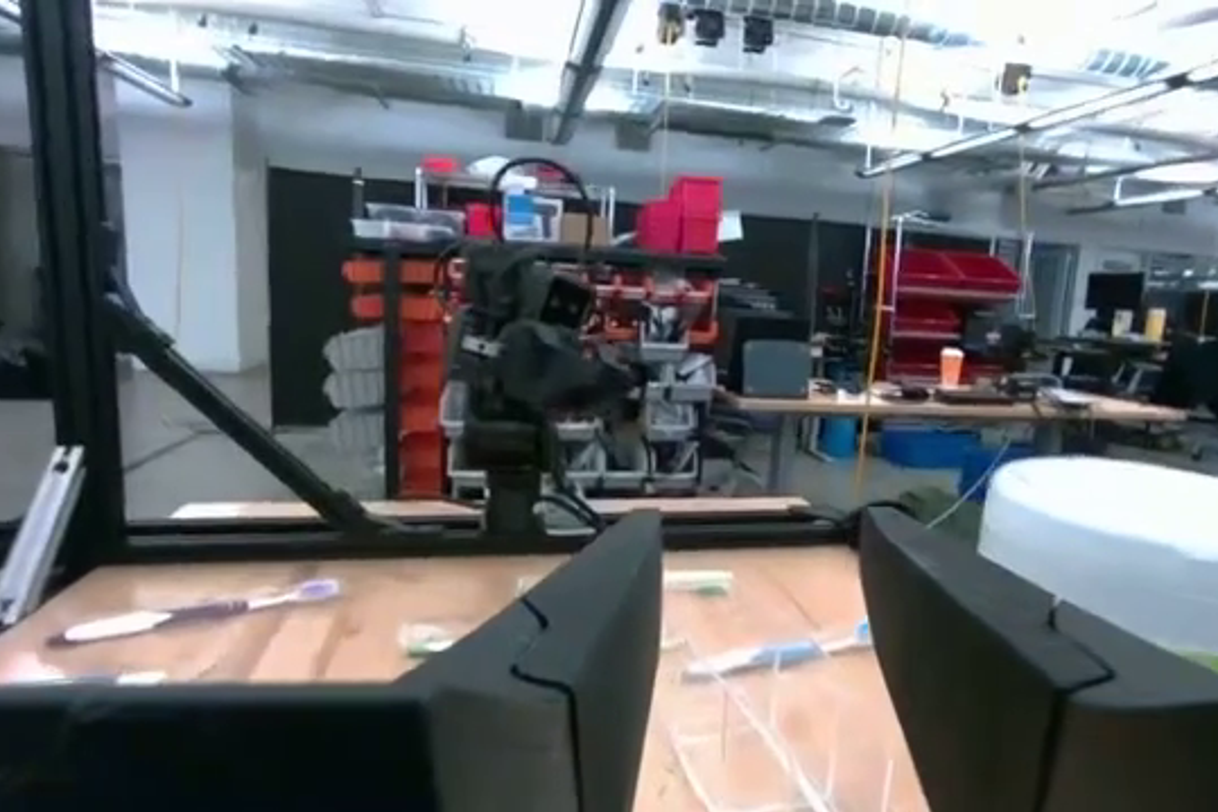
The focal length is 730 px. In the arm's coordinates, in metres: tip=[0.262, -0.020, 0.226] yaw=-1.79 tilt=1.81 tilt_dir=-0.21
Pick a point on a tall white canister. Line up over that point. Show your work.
Tall white canister: at (1201, 557)
Where the gripper would land: below the image
Offset right in the image ≈ 0.132 m
Offset up in the image ≈ 0.087 m
Image right, in the arm's axes = (cos(yaw), sin(yaw)) = (cos(-1.79), sin(-1.79)) = (-0.217, -0.976)
Image up, in the arm's axes = (-sin(yaw), cos(yaw)) = (0.976, -0.217)
Move = offset right × image right + offset up × image up = 0.132 × (-0.217, -0.976) + 0.087 × (0.976, -0.217) = (0.056, -0.148) m
Target = tip + move = (0.262, -0.020) + (0.056, -0.148) = (0.318, -0.168) m
Length of the move = √(0.056² + (-0.148)²) = 0.158 m
Lined up already (within 0.02 m)? 0.158 ≥ 0.02, so no
